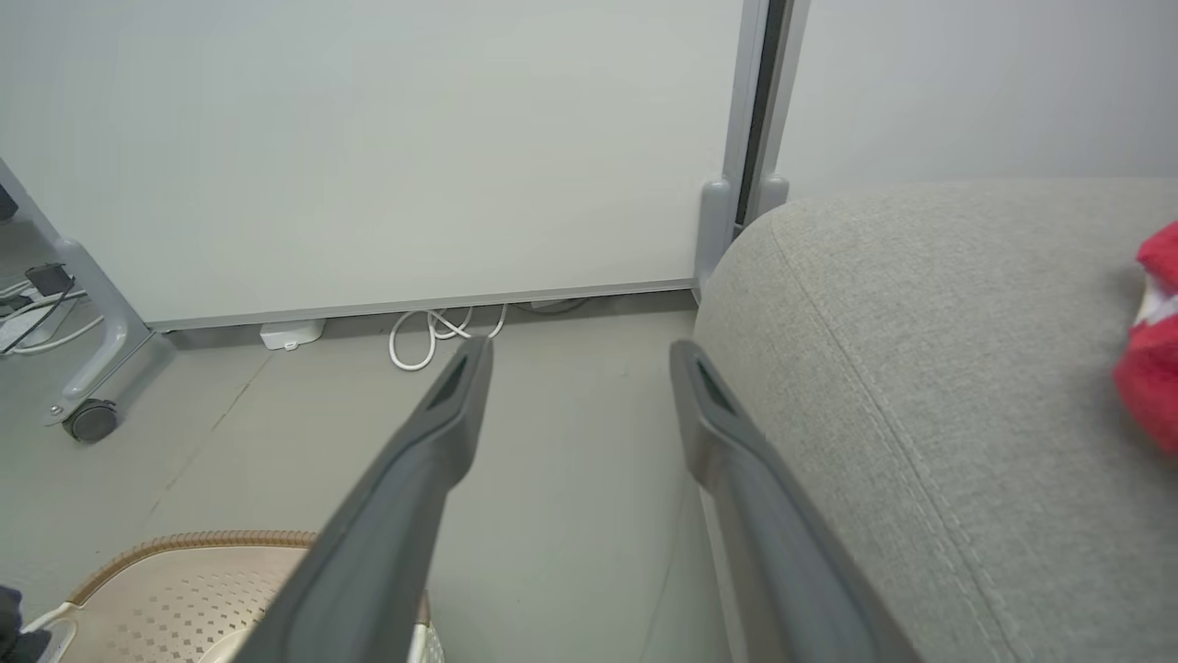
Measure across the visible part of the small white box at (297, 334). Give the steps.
Actual span ≈ 9.7 cm
Endpoints: (262, 338), (321, 333)
Apparent span = sqrt((321 - 262)^2 + (338 - 333)^2) = 59 px
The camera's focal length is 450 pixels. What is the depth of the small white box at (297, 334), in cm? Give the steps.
Distance from the camera = focal length * actual span / apparent span = 450 * 9.7 / 59 = 74.0 cm
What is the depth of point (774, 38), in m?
0.514
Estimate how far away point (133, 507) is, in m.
0.550
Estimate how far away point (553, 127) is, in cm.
56.5
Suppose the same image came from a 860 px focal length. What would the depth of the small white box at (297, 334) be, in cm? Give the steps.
Distance from the camera = focal length * actual span / apparent span = 860 * 9.7 / 59 = 141.4 cm
